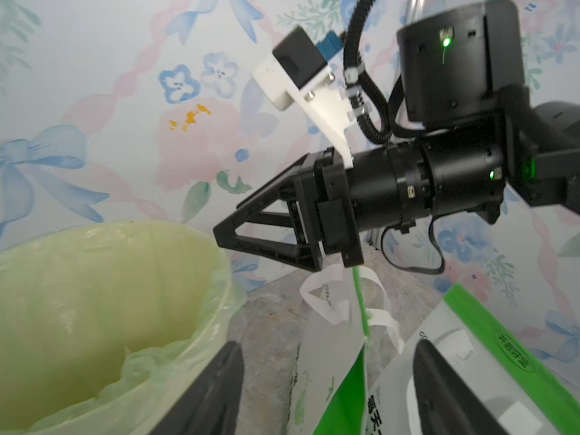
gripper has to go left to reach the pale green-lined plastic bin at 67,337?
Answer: Yes.
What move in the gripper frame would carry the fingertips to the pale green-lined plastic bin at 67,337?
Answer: 32.6 cm left, 23.3 cm down and 18.2 cm forward.
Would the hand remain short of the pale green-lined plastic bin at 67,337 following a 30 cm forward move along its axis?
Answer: No.
